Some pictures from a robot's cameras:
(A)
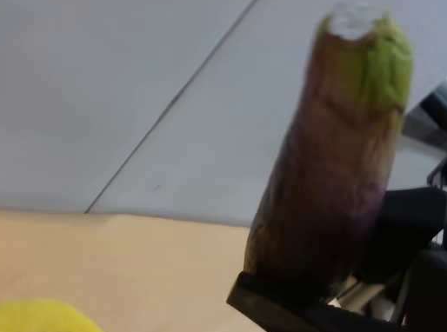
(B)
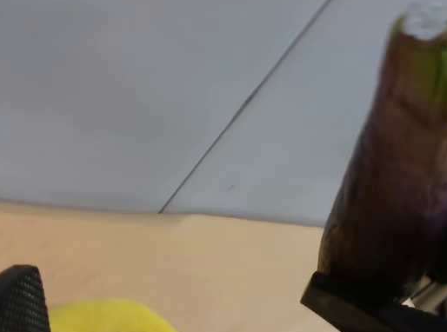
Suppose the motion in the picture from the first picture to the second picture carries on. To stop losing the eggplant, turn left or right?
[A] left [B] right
B
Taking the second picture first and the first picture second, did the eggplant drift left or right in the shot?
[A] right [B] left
B
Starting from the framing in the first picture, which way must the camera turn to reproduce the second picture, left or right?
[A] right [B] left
B
